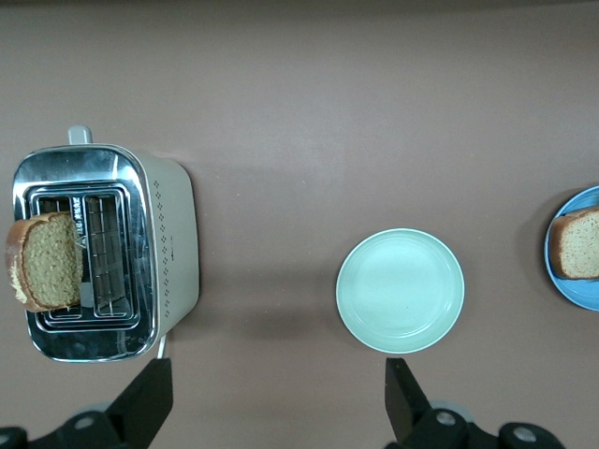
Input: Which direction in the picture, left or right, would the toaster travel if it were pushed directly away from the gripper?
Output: left
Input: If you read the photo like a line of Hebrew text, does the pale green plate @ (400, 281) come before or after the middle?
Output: before
